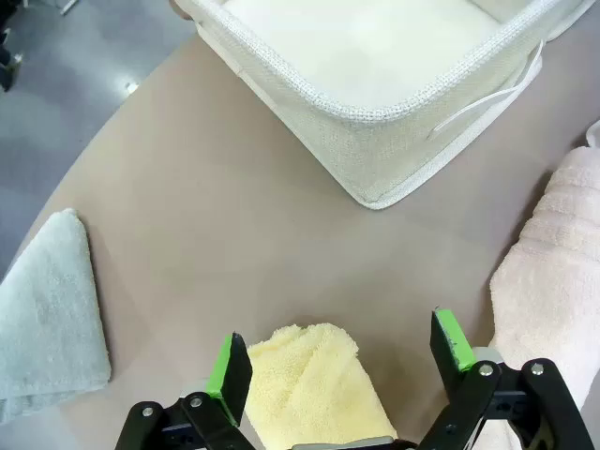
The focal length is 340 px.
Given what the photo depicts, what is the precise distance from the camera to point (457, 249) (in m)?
0.228

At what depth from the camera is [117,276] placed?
0.292 meters

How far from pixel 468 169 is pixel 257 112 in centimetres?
17.6

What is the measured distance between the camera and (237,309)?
0.261 metres

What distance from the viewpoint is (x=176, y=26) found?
143.3 centimetres

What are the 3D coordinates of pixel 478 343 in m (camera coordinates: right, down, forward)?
(0.131, 0.083, 0.215)

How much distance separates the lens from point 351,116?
0.113 meters

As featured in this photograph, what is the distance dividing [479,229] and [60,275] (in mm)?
349

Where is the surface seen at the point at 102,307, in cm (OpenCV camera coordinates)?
(-19.5, 7.7, 29.4)

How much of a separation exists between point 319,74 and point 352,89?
0.105ft

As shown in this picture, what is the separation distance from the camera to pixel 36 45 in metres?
1.856

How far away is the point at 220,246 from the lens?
0.884 feet

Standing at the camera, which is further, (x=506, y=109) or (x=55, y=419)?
(x=55, y=419)

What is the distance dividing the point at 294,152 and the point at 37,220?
0.335 m

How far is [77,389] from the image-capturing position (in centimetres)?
25.0

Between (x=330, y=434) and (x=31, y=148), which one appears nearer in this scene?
(x=330, y=434)

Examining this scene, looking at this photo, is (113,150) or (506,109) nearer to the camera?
(506,109)

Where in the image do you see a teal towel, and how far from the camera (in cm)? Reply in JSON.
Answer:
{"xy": [47, 309], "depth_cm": 22.7}
